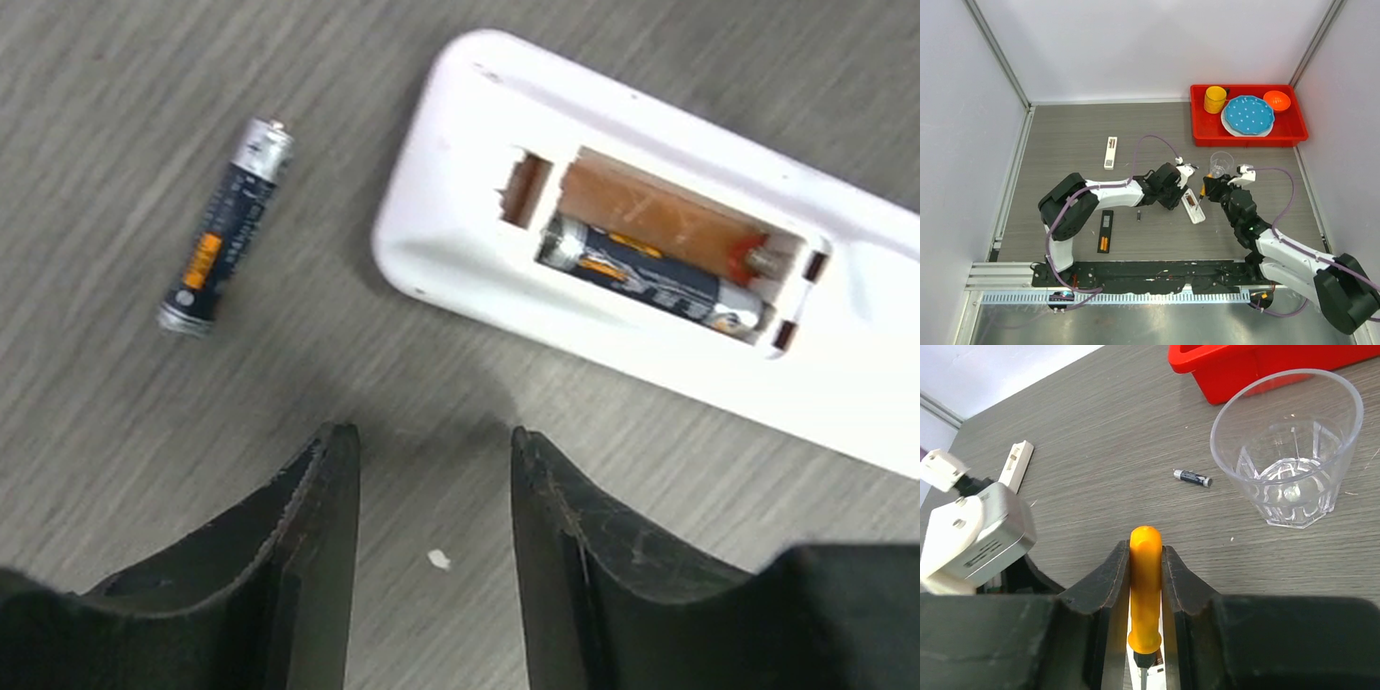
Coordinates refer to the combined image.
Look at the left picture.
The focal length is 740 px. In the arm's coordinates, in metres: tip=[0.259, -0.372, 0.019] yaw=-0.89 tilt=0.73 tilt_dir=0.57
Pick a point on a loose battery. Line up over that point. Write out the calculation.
Loose battery: at (227, 227)
Spot straight below the gripper: (433, 436)
Error right in the picture ≈ -0.038 m
Error up in the picture ≈ 0.042 m
Picture right, in the arm's axes = (cos(yaw), sin(yaw)) = (cos(-0.89), sin(-0.89)) = (0.629, -0.777)
Picture up, in the arm's axes = (-sin(yaw), cos(yaw)) = (0.777, 0.629)
Move = error right · picture right + error up · picture up = -0.038 · (0.629, -0.777) + 0.042 · (0.777, 0.629) = (0.009, 0.056) m
Target = tip + move = (0.259, -0.372) + (0.009, 0.056) = (0.268, -0.316) m
Length of the move = √(0.009² + 0.056²) = 0.057 m
Lined up before moving (within 0.02 m)? 0.057 ≥ 0.02, so no
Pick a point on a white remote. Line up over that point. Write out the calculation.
White remote: at (906, 366)
Spot straight below the gripper: (433, 436)
Error right in the picture ≈ 0.094 m
Error up in the picture ≈ 0.016 m
Picture right, in the arm's axes = (cos(yaw), sin(yaw)) = (cos(-0.89), sin(-0.89)) = (0.629, -0.777)
Picture up, in the arm's axes = (-sin(yaw), cos(yaw)) = (0.777, 0.629)
Move = error right · picture right + error up · picture up = 0.094 · (0.629, -0.777) + 0.016 · (0.777, 0.629) = (0.072, -0.063) m
Target = tip + move = (0.259, -0.372) + (0.072, -0.063) = (0.331, -0.435) m
Length of the move = √(0.072² + (-0.063)²) = 0.096 m
Lined up before moving (within 0.02 m)? 0.096 ≥ 0.02, so no
